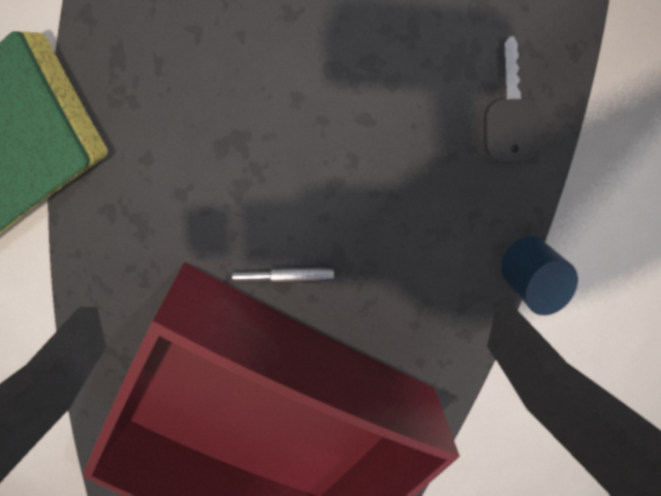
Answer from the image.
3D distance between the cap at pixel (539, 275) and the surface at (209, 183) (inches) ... 5.9
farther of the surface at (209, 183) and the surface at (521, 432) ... surface at (521, 432)
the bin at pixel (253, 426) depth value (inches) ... 9.3
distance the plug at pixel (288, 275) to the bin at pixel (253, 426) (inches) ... 4.0
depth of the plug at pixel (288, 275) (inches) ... 7.7
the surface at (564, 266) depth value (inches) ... 7.1
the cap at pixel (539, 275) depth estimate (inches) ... 7.1
